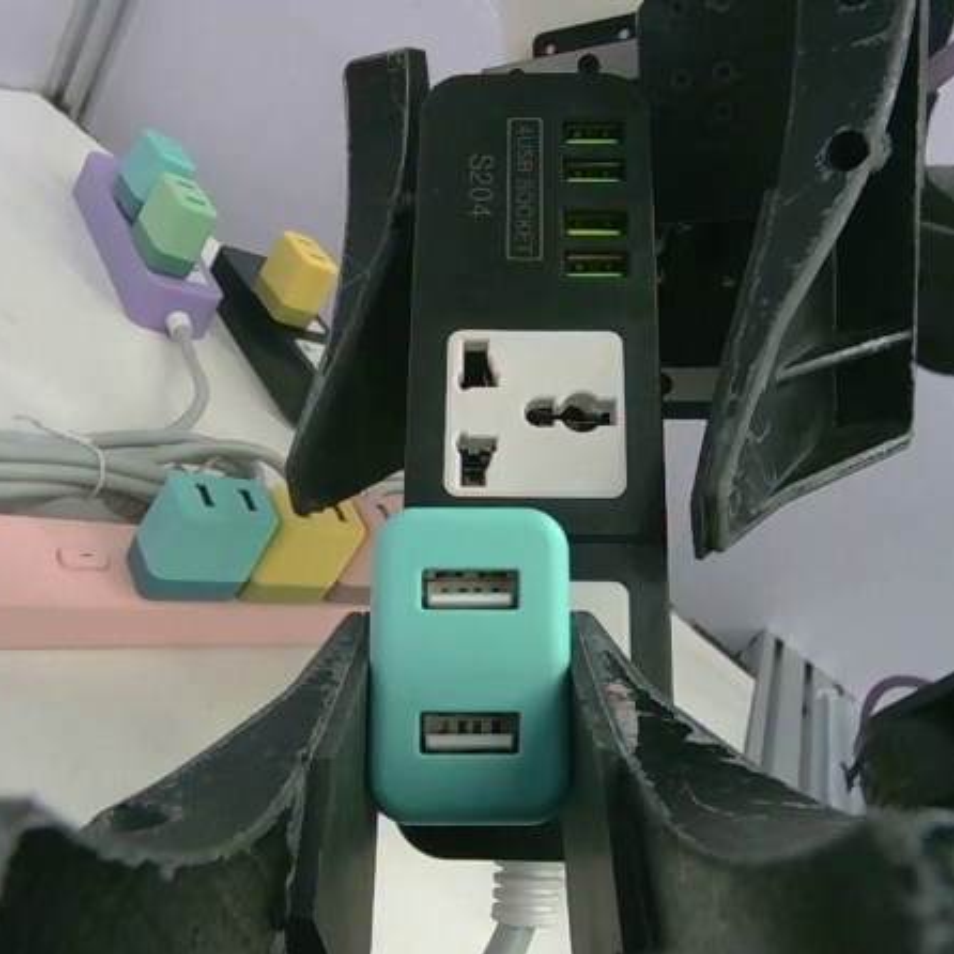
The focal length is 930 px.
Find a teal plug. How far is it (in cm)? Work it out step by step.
Position in the image: (469, 561)
Endpoints: (470, 508), (470, 824)
Span in pixels = 824 - 508 = 316 px
Physical span ~ 3.9 cm
Depth = focal length * physical span / span in pixels = 930 * 3.9 / 316 = 11.5 cm
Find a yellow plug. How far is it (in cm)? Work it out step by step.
Position in the image: (300, 272)
Endpoints: (274, 315), (317, 244)
Span in pixels = sqrt((317 - 274)**2 + (315 - 244)**2) = 83 px
Physical span ~ 5.1 cm
Depth = focal length * physical span / span in pixels = 930 * 5.1 / 83 = 57.1 cm
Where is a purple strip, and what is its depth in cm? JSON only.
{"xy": [155, 294], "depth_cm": 53.4}
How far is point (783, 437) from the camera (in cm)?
18.1
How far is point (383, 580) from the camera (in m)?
0.117
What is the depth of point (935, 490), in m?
0.669
